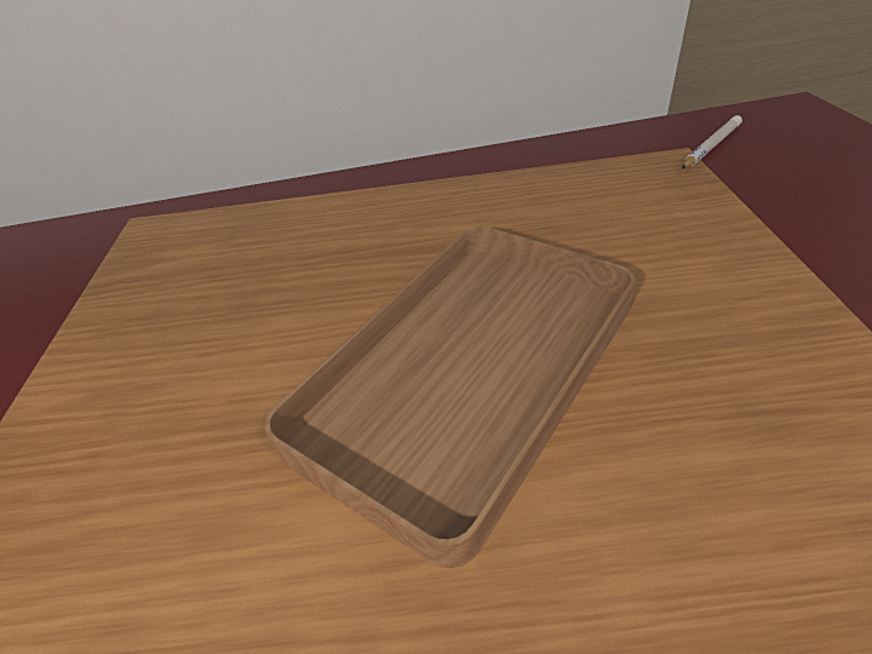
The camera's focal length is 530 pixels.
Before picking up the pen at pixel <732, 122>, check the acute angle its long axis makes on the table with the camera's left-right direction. 47°
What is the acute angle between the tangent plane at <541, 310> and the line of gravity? 90°
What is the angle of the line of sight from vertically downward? 47°
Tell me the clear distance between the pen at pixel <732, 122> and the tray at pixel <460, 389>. 0.159 metres
